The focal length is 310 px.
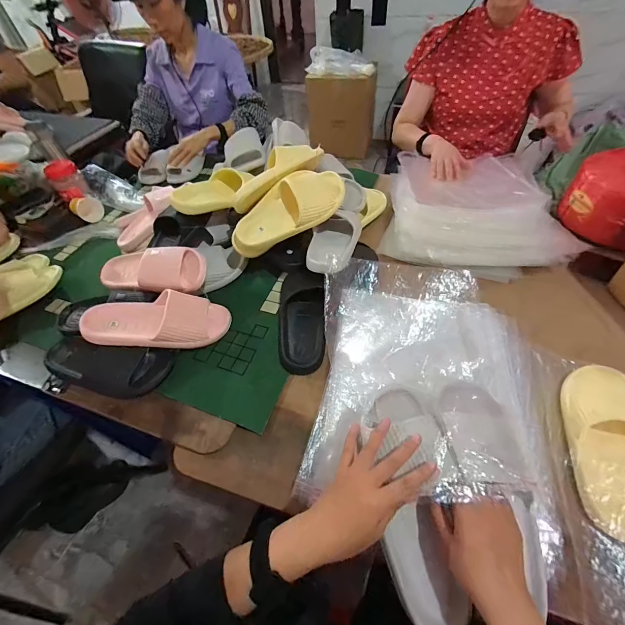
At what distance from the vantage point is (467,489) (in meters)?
0.333

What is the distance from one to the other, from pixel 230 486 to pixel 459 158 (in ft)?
3.236

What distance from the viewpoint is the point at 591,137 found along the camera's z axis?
1035mm

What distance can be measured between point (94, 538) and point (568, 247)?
1510 mm

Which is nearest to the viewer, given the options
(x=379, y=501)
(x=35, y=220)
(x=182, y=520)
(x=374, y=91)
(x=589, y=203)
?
(x=379, y=501)

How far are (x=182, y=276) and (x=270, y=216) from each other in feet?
0.739

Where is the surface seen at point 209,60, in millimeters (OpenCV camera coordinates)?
(-358, -878, 1079)

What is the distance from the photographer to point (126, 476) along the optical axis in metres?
1.057

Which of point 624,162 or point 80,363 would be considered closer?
point 80,363

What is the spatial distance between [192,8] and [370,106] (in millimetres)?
1333

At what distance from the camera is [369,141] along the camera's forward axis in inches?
85.13

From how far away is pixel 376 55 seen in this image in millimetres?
1908

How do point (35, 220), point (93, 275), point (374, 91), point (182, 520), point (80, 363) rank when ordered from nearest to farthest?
point (80, 363) < point (93, 275) < point (35, 220) < point (182, 520) < point (374, 91)

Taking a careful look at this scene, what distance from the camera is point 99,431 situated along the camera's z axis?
1033 millimetres

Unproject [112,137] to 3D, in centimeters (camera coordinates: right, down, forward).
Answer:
(-74.3, -65.0, 115.2)

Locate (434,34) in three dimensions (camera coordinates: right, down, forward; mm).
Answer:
(357, -810, 905)

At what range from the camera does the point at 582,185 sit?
0.700 meters

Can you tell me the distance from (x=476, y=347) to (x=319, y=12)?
7.308ft

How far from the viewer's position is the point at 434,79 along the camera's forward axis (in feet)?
3.085

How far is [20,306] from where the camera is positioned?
2.269 ft

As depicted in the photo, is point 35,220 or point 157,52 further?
point 157,52

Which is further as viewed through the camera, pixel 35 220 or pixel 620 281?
pixel 35 220

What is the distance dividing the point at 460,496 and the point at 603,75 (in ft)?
7.494
